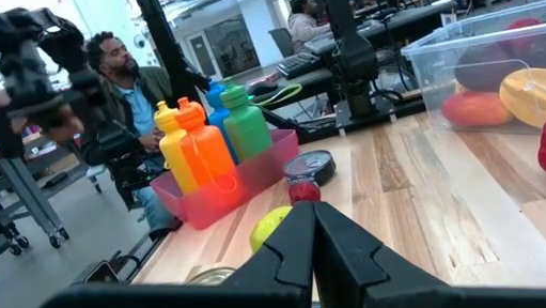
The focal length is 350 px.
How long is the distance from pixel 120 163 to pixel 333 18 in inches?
24.90

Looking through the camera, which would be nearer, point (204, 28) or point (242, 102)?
point (242, 102)

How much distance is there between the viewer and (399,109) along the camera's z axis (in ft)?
2.365

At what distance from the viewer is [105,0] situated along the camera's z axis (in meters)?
4.034

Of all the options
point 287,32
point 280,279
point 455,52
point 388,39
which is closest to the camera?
point 280,279

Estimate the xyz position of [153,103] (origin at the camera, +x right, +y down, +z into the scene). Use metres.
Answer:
(-0.661, -0.281, 1.926)

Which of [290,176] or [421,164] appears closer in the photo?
[421,164]

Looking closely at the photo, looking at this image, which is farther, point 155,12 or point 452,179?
point 155,12

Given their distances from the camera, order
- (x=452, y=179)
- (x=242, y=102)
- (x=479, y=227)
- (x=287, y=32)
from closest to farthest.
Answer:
(x=479, y=227)
(x=452, y=179)
(x=242, y=102)
(x=287, y=32)

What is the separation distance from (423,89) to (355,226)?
21.71 inches

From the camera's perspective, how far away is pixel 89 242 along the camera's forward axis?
2.951 meters

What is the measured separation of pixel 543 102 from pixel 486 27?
22.9 centimetres

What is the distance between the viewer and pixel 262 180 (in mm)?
617

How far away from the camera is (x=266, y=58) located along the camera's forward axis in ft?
18.231

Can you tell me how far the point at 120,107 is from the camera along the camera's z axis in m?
1.822

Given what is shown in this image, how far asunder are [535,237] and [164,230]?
0.528 metres

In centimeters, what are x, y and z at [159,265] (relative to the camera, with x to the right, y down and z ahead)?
(-16.4, 16.2, 50.2)

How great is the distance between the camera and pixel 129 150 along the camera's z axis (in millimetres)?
895

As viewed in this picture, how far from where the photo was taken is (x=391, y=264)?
2.58 inches

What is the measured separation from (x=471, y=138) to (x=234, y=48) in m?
5.312

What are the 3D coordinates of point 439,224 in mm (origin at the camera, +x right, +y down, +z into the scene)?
(182, 77, 373)

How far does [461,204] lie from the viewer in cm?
39.0

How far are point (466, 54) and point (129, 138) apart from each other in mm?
764
